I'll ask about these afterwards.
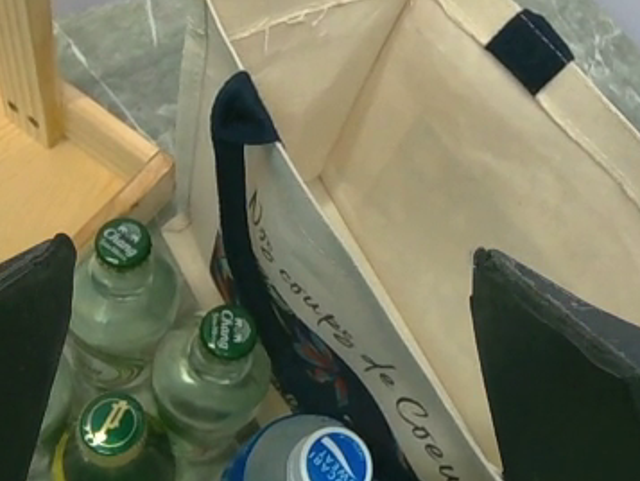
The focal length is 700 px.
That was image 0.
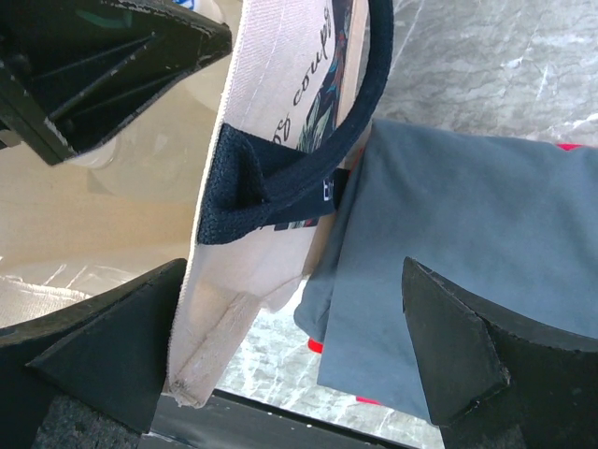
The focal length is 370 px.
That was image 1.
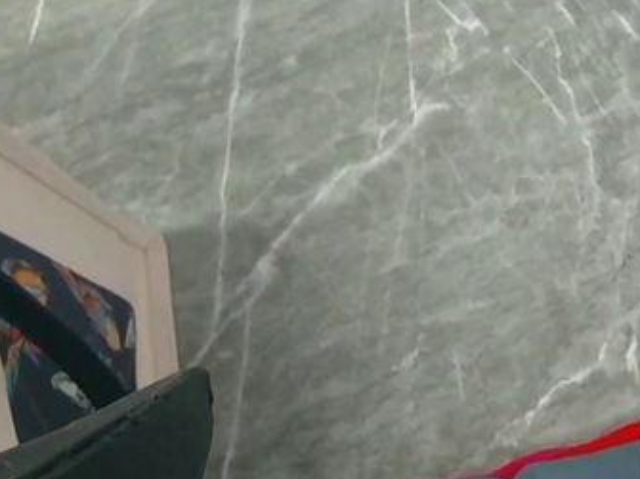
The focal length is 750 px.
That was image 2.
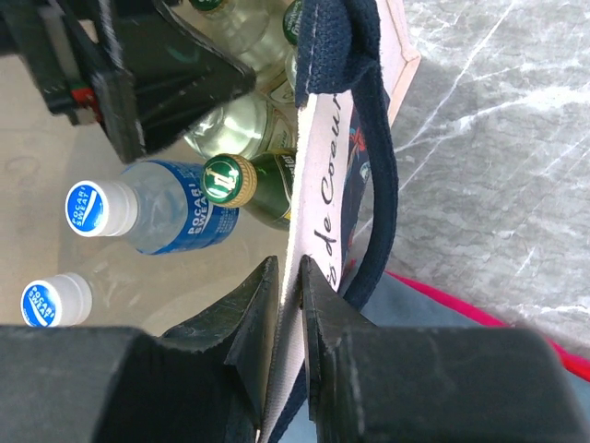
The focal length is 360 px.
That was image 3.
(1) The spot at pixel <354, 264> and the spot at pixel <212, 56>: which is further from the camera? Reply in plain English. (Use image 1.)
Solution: Checking the spot at pixel <354, 264> against the spot at pixel <212, 56>, the farther from the camera turns out to be the spot at pixel <354, 264>.
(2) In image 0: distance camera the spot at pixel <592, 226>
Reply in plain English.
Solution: The range from the camera to the spot at pixel <592, 226> is 371mm.
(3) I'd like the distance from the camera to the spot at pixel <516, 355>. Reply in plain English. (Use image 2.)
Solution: The spot at pixel <516, 355> is at a depth of 400mm.
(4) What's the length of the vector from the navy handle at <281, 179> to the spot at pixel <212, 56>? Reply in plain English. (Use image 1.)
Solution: Measured point to point, the navy handle at <281, 179> and the spot at pixel <212, 56> are 63mm apart.
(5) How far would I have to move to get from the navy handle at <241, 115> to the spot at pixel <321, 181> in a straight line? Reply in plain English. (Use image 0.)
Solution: Between the navy handle at <241, 115> and the spot at pixel <321, 181>, the distance is 288mm.
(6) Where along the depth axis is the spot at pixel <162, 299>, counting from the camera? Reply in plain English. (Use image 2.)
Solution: Along the camera's viewing axis, the spot at pixel <162, 299> is 456mm out.
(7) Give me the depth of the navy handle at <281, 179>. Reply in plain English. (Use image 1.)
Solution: Measured from the camera, the navy handle at <281, 179> is 136mm away.
